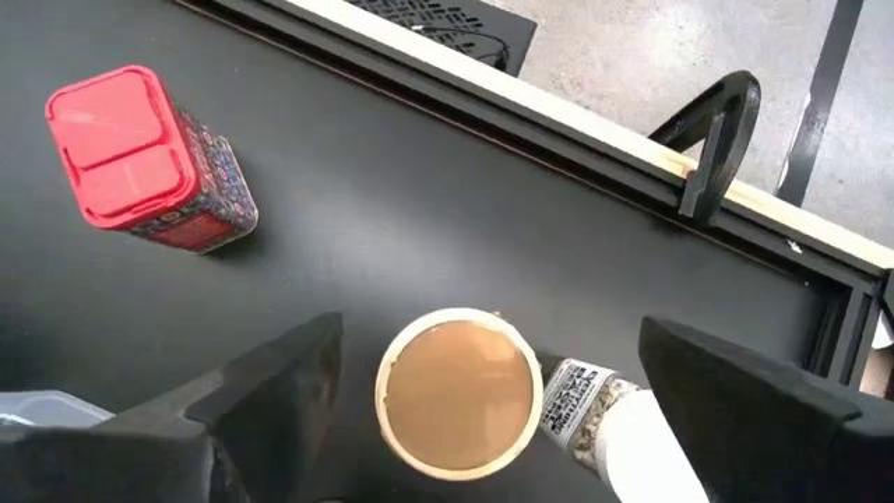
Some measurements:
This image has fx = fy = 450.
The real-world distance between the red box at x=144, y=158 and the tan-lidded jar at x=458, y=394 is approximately 16.2 cm.
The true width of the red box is 7.6 cm.
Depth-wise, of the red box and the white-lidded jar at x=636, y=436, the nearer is the white-lidded jar.
